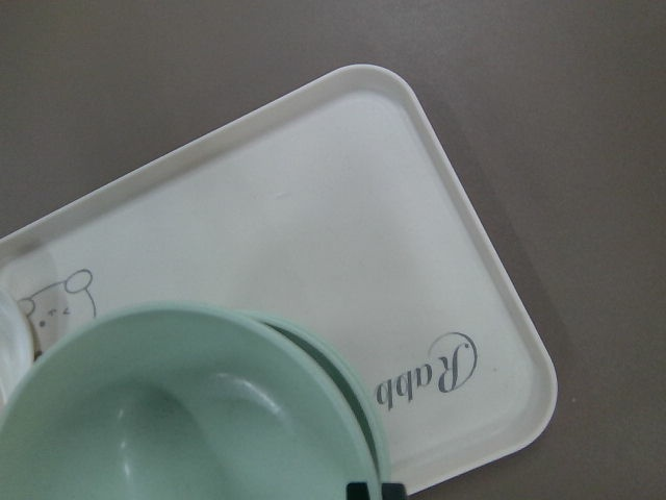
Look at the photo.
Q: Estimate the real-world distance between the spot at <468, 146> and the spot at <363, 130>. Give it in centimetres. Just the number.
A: 6.0
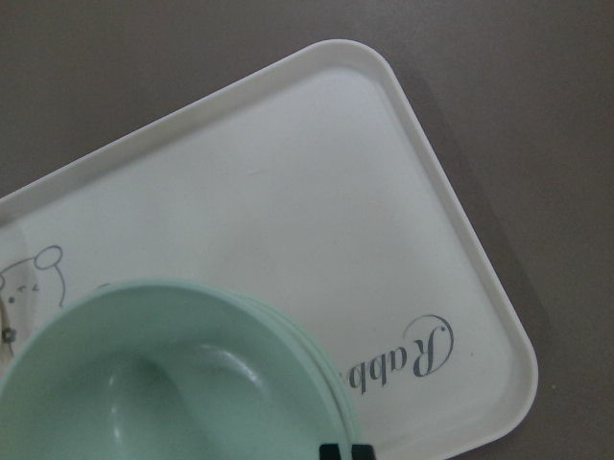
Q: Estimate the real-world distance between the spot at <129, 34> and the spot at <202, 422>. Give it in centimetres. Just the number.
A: 23.3
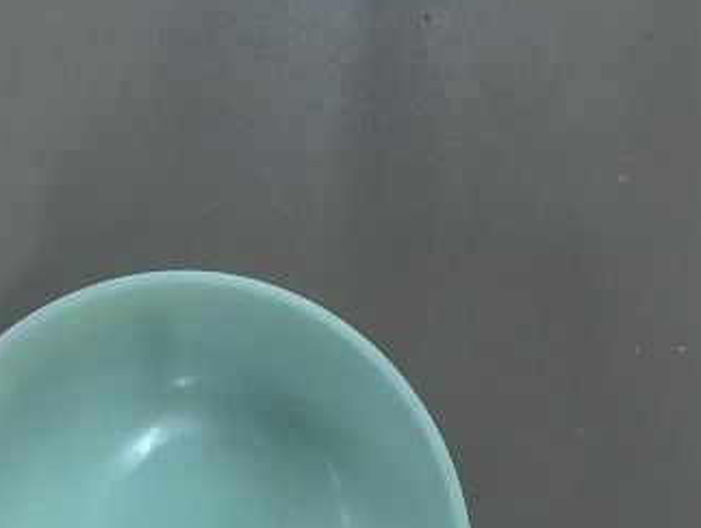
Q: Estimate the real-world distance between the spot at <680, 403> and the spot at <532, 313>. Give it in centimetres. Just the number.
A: 4.8
